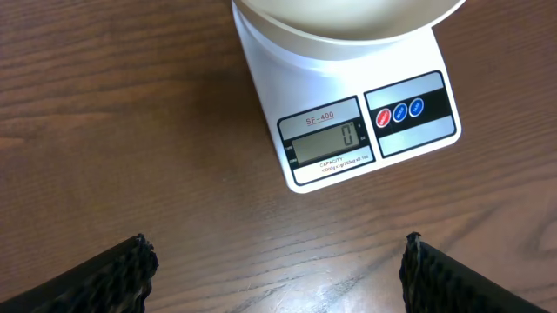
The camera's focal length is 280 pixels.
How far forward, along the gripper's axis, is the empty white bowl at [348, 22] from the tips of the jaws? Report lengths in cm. 15.8
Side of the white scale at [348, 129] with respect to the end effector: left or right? right
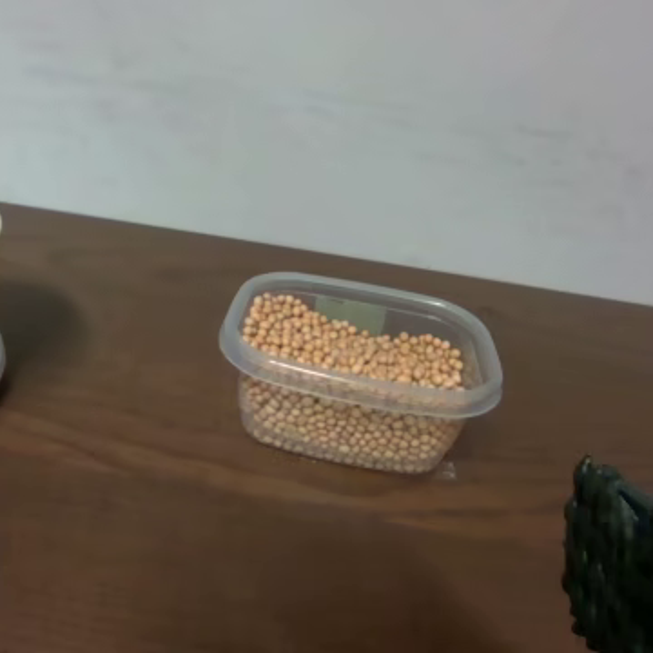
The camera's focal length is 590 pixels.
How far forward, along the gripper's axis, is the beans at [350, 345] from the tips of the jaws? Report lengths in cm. 25.6
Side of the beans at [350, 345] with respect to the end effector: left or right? right
